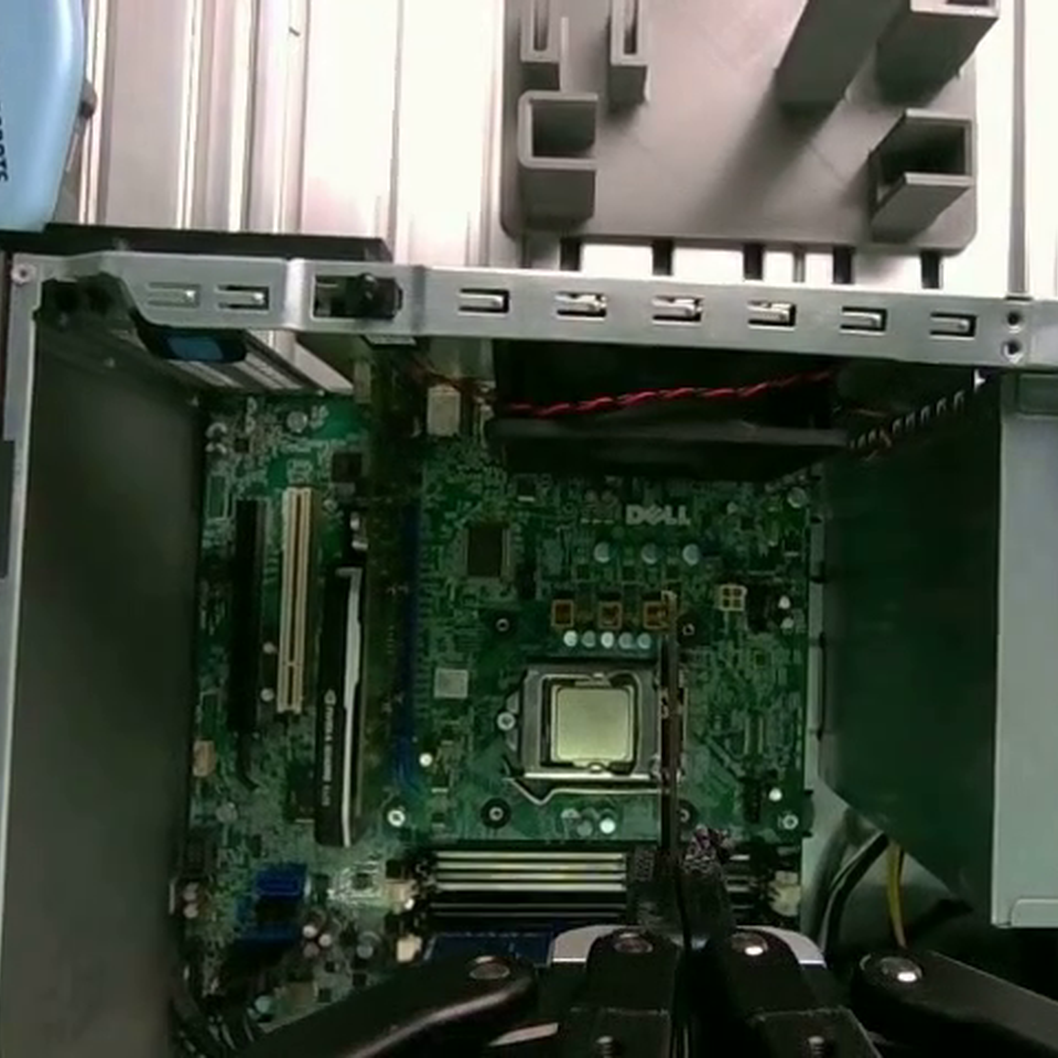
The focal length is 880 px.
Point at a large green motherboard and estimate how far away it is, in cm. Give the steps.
Location: (437, 704)
Edges: (198, 703), (803, 740)
Apparent size = √((803 - 198)² + (740 - 703)²) = 606 px
Real size ≈ 24.2 cm
Distance = focal length × real size / apparent size = 880 × 24.2 / 606 = 35.1 cm
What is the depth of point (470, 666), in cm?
35.0
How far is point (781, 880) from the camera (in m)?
0.35
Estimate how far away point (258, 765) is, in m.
0.34
